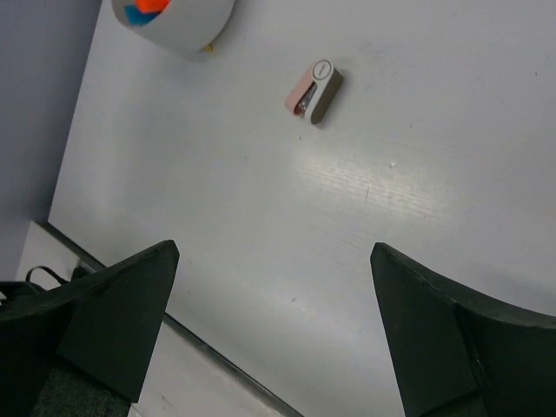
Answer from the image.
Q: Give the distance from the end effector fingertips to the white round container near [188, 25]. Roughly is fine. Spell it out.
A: Three hundred sixty-three millimetres.
